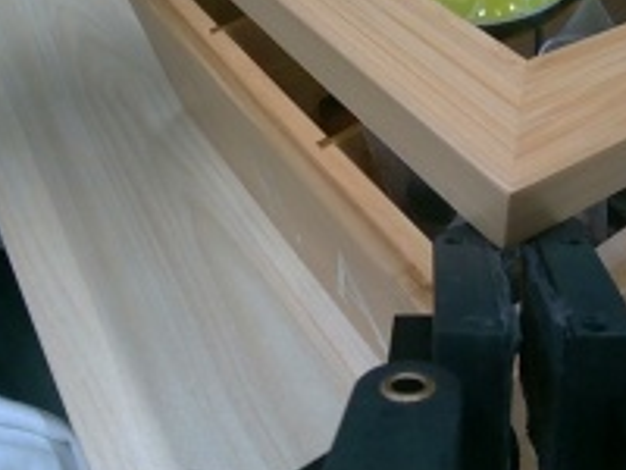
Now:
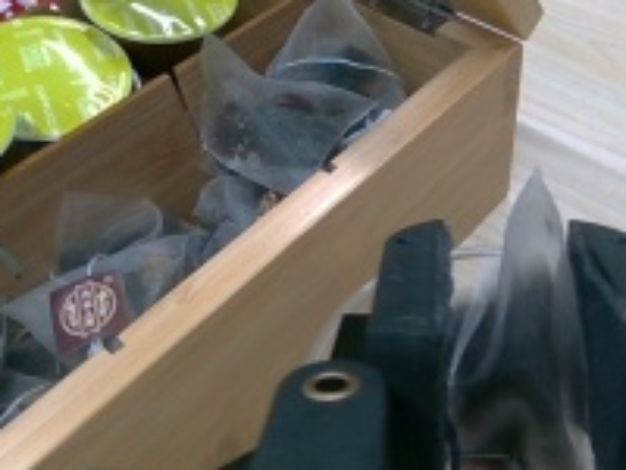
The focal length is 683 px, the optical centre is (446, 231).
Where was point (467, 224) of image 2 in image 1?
out of view
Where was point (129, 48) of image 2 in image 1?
out of view
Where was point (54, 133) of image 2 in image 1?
out of view
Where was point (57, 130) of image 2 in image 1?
out of view
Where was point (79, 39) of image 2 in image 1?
out of view
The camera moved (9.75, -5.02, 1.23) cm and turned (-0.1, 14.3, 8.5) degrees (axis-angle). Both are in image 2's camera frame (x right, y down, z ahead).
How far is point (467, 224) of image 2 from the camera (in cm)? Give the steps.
Match in image 1: out of view, so can't triangulate
Depth ~ 26.2 cm
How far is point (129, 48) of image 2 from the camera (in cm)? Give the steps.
Match in image 1: out of view, so can't triangulate
Depth ~ 23.5 cm
